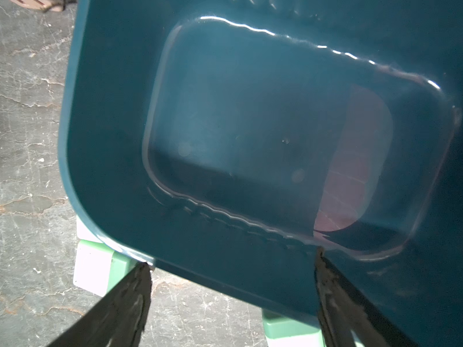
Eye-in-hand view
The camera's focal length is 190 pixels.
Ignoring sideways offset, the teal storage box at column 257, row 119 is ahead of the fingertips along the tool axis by 9.2 cm.
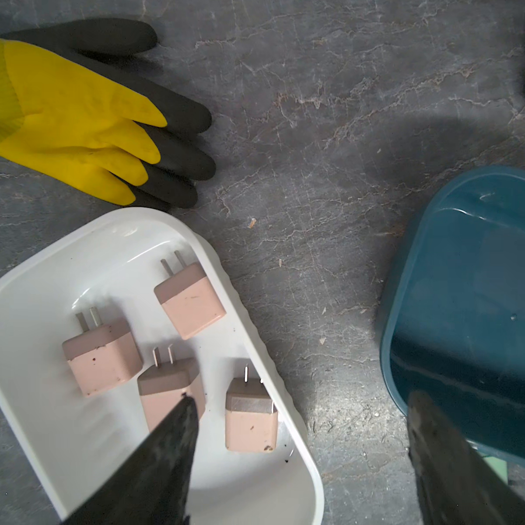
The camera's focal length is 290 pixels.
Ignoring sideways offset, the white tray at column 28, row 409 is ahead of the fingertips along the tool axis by 7.1 cm.
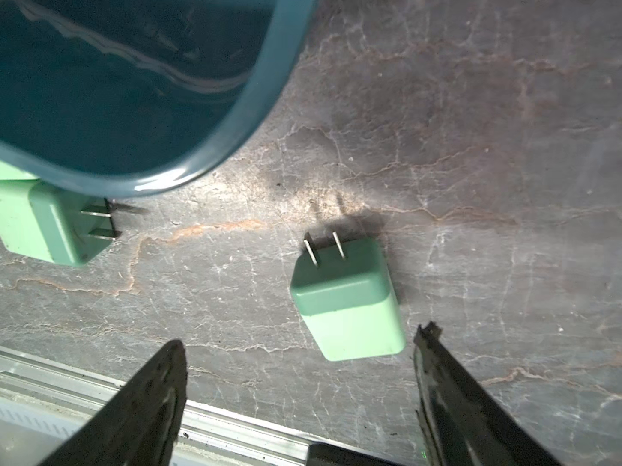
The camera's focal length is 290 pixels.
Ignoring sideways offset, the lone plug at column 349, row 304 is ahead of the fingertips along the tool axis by 2.9 cm.
